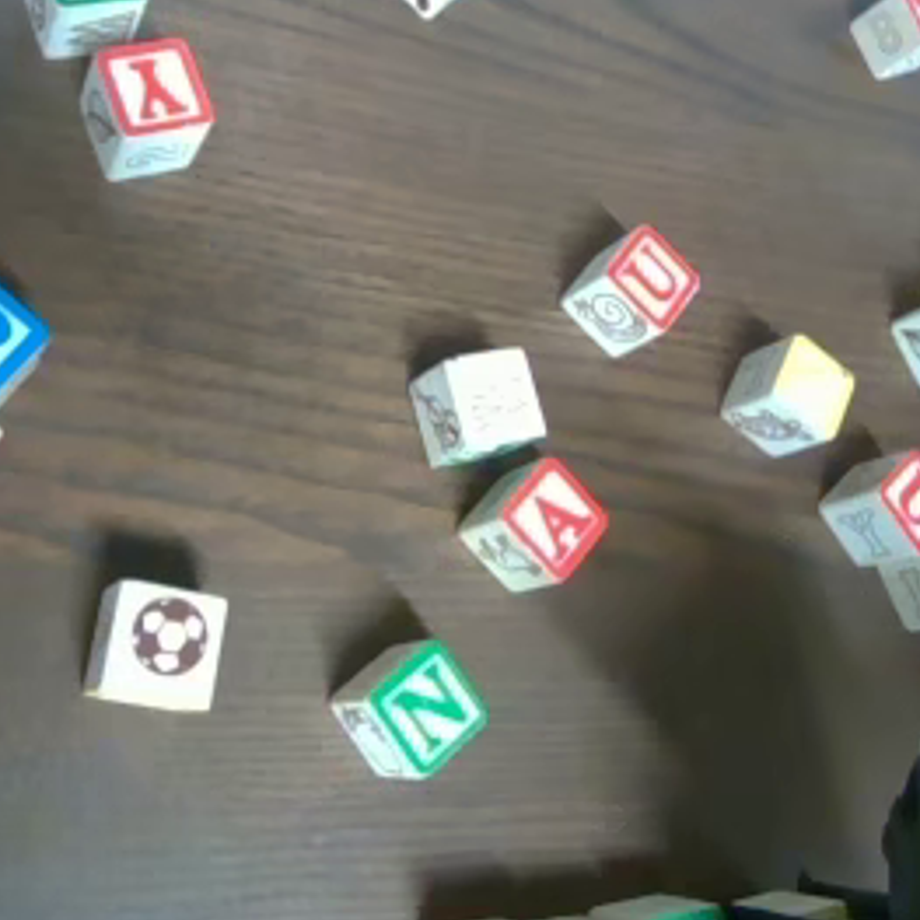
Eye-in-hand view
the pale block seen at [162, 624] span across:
33 mm
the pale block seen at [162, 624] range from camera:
305 mm
